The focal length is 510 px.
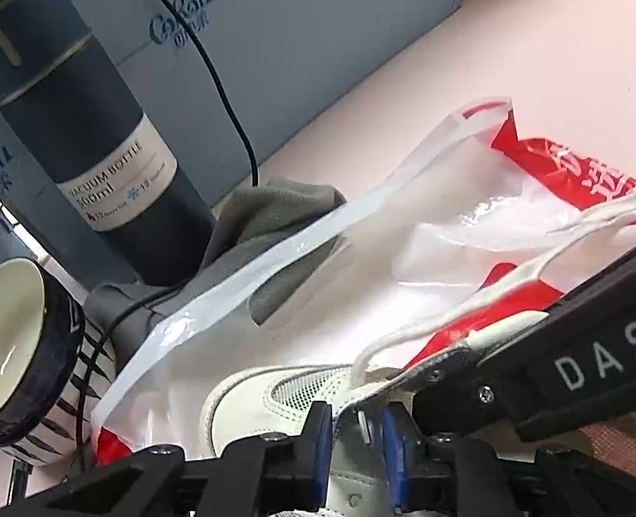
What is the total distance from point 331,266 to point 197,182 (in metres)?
0.16

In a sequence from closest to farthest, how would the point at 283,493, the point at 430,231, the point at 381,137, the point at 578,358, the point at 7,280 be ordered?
the point at 578,358 → the point at 283,493 → the point at 430,231 → the point at 7,280 → the point at 381,137

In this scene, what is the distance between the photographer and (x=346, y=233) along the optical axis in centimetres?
27.9

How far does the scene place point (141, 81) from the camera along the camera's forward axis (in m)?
0.33

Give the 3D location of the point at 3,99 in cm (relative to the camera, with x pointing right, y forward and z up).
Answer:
(-16.4, 21.8, 8.5)

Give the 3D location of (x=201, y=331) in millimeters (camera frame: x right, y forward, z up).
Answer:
(-57, 242, -35)

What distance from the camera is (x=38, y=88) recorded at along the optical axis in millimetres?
218

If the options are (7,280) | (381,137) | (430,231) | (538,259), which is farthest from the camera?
(381,137)

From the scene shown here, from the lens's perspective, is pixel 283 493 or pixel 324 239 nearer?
pixel 283 493

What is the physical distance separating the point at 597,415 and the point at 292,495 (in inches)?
2.47

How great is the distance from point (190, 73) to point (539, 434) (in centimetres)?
34.1

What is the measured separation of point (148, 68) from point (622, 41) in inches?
15.18

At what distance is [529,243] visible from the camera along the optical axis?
241 millimetres

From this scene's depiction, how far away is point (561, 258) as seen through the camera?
0.753 ft

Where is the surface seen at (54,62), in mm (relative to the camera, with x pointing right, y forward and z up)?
(-132, 216, 99)

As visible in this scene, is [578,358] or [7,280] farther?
[7,280]

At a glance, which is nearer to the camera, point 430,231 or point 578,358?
point 578,358

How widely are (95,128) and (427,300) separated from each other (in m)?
0.20

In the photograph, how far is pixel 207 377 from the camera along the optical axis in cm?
25.5

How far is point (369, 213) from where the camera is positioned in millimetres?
274

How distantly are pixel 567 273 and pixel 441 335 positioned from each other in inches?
2.79

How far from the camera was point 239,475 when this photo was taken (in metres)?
0.09

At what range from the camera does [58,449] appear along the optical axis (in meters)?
0.26
